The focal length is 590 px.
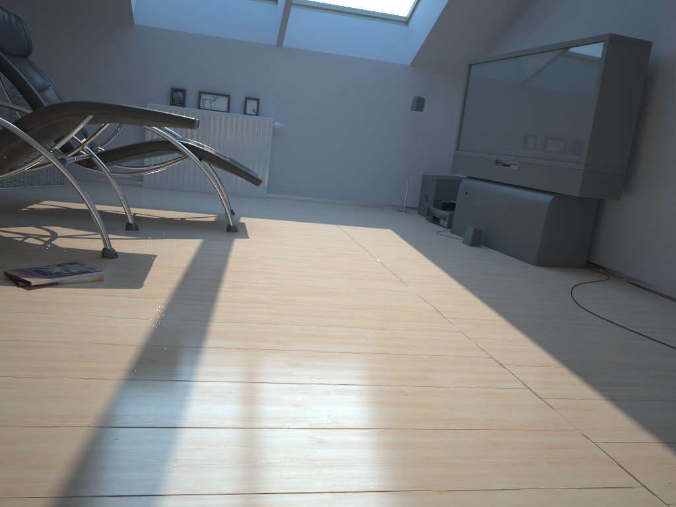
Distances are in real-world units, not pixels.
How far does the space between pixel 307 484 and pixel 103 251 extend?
1966 millimetres

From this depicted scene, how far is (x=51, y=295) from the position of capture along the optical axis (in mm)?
2121

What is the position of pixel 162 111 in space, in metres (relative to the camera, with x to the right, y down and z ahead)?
(-0.83, -0.67, 2.77)

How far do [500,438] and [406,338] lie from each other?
0.70 metres

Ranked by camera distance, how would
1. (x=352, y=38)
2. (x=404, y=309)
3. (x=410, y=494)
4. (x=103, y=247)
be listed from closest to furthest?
(x=410, y=494), (x=404, y=309), (x=103, y=247), (x=352, y=38)

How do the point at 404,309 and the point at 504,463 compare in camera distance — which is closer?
the point at 504,463

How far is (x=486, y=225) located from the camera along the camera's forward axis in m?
4.47

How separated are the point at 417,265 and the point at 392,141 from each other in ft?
9.96

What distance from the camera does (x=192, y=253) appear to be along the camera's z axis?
10.1 ft

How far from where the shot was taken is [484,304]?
8.89 feet

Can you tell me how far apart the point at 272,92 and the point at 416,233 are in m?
2.23

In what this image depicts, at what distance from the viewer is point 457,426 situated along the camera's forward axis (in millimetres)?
1472

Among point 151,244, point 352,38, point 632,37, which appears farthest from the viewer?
point 352,38

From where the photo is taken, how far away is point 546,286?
3.28m

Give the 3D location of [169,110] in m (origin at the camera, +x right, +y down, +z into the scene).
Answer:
(-1.60, -1.36, 5.57)

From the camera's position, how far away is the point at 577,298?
305cm

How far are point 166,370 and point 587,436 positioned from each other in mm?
1126

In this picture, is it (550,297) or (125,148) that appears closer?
(550,297)

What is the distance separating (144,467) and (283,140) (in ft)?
16.6

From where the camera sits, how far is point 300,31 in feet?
19.3

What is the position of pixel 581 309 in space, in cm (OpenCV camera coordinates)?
(117, 27, 282)

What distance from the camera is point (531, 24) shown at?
5063 millimetres

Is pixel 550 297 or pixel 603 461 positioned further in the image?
pixel 550 297
